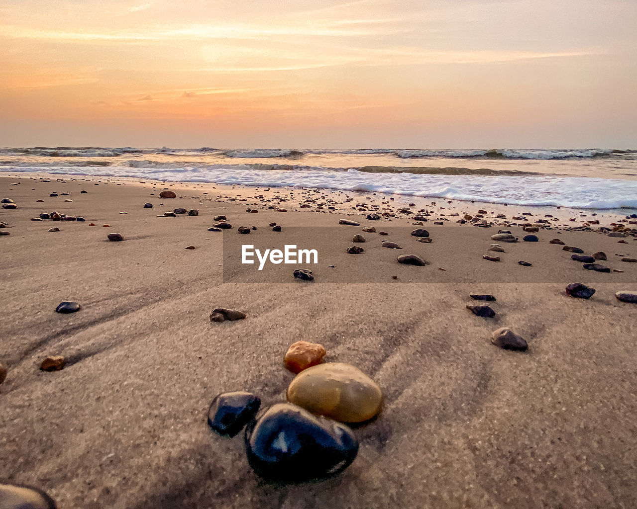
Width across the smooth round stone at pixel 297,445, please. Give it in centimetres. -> 5.8 cm
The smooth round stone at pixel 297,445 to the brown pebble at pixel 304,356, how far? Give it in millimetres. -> 102 mm
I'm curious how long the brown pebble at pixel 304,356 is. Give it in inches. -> 1.2 in
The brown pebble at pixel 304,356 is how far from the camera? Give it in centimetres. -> 33.7 cm
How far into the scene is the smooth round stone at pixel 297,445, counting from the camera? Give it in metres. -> 0.239 m
